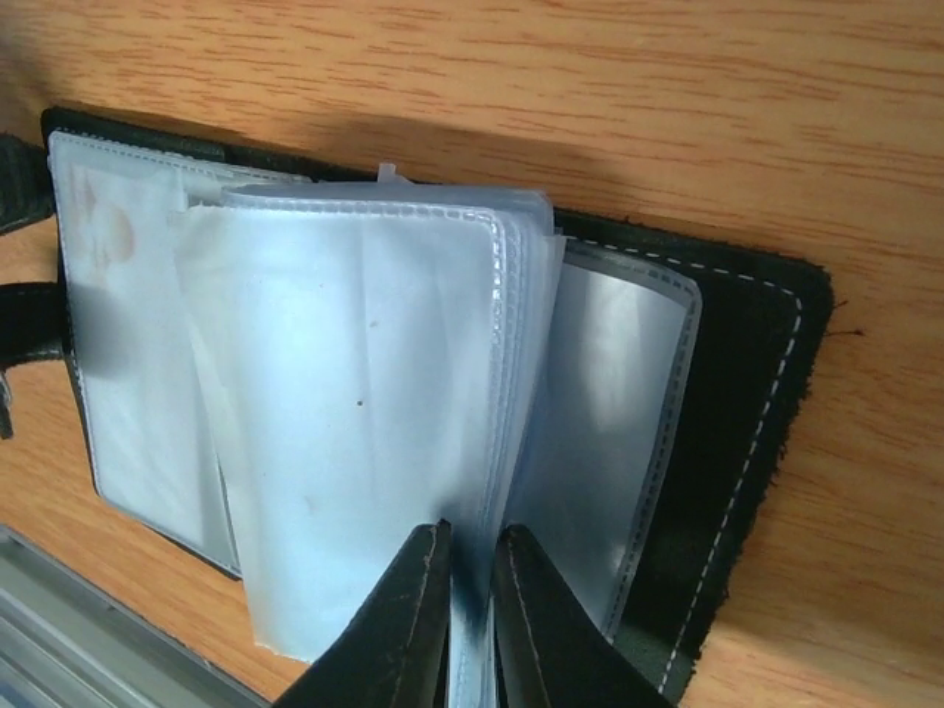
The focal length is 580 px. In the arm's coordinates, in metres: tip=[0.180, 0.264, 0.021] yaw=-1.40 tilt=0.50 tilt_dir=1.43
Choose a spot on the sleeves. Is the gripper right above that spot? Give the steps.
Sleeves: at (356, 384)
Going straight down, the gripper lands at: (471, 555)
Error right in the image ≈ -0.017 m
Error up in the image ≈ 0.029 m
Image right, in the arm's axes = (cos(yaw), sin(yaw)) = (cos(-1.40), sin(-1.40)) = (0.170, -0.985)
Image up, in the arm's axes = (-sin(yaw), cos(yaw)) = (0.985, 0.170)
Move = error right × image right + error up × image up = -0.017 × (0.170, -0.985) + 0.029 × (0.985, 0.170) = (0.026, 0.022) m
New position = tip + move = (0.180, 0.264) + (0.026, 0.022) = (0.206, 0.286) m
Length of the move = √(0.026² + 0.022²) = 0.034 m
Lined up (within 0.02 m)? 0.034 ≥ 0.02, so no
